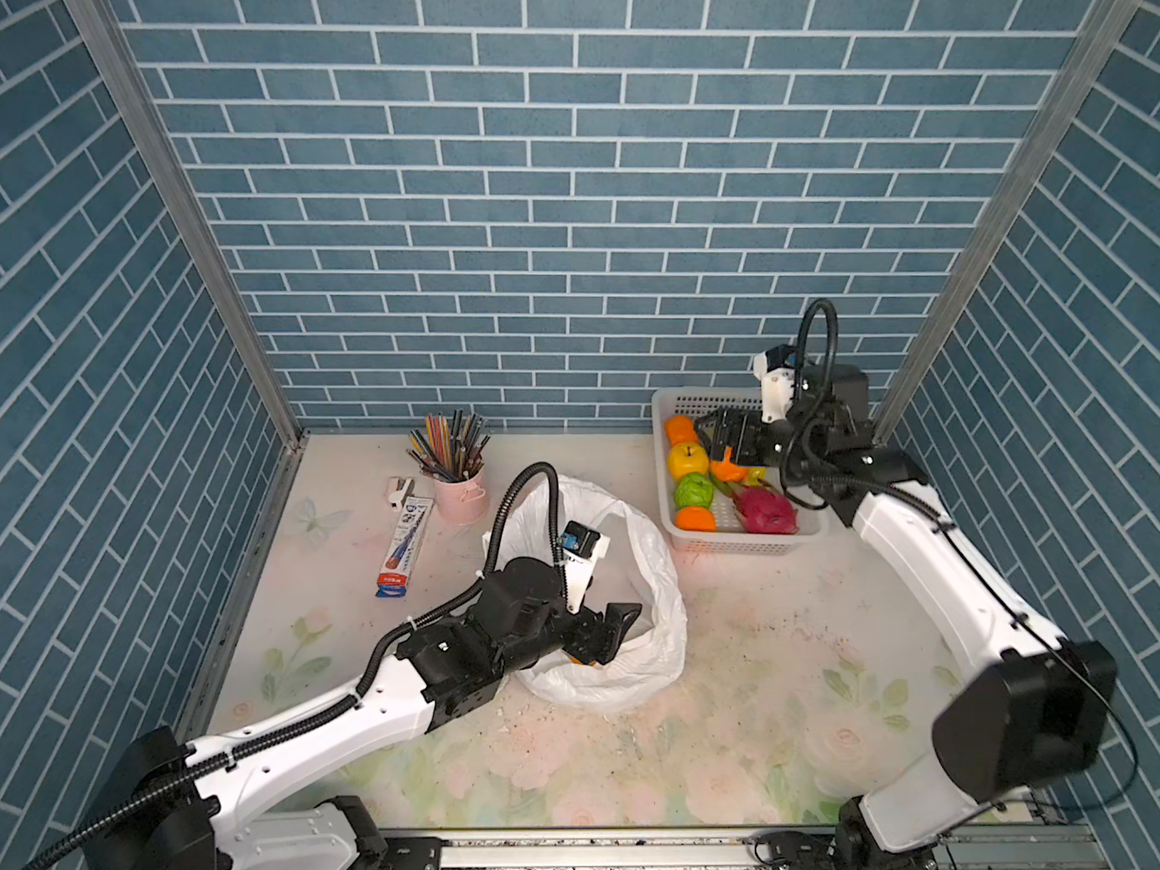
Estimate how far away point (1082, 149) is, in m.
0.79
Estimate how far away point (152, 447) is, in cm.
84.9
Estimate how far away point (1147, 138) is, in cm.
69.8
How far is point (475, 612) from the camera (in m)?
0.58
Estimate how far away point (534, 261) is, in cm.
98.9
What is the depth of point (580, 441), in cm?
123.8
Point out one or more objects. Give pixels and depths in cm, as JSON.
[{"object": "green fruit", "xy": [694, 489], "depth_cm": 106.1}, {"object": "pink dragon fruit", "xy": [762, 510], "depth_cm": 102.2}, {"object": "coloured pencils bundle", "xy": [439, 445], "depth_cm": 103.0}]
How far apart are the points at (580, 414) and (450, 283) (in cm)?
37.0
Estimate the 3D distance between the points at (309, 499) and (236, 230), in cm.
45.5
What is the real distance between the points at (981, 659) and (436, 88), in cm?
87.2
